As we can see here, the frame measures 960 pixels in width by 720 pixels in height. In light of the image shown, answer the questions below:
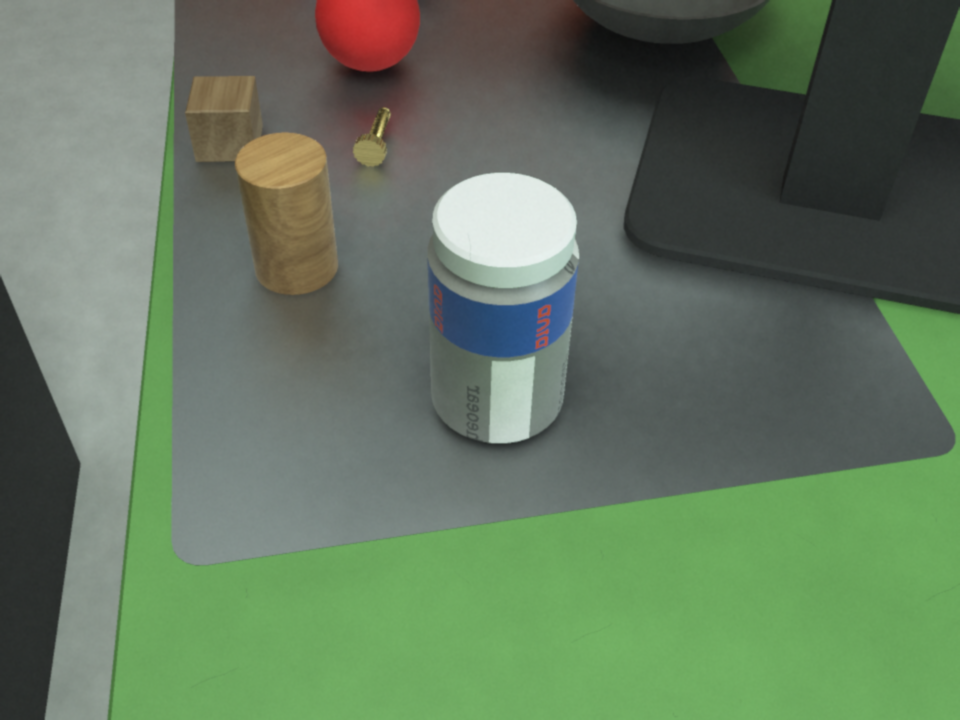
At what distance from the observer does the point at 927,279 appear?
56.7cm

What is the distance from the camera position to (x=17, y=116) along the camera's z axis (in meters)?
2.169

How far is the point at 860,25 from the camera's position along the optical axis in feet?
1.714

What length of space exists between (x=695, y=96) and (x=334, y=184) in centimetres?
23.4

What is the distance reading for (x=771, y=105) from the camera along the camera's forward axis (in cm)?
67.2

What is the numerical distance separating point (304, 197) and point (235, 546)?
171mm

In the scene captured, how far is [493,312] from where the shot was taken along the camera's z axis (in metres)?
0.433

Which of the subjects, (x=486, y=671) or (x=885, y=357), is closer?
(x=486, y=671)

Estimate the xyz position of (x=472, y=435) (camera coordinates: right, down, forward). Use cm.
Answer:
(-0.3, 3.4, 49.4)

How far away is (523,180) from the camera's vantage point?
45.1cm

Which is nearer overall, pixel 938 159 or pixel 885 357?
pixel 885 357

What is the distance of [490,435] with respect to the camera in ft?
1.610

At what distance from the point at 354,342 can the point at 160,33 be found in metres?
2.076

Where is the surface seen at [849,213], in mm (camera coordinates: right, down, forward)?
(205, -81, 601)

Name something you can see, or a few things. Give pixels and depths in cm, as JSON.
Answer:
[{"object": "bolt", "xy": [373, 142], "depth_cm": 62.8}, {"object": "cube", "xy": [222, 116], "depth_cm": 61.8}]

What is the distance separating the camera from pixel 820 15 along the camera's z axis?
0.766 metres

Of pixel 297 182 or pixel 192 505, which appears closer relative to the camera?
pixel 192 505

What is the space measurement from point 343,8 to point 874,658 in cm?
47.0
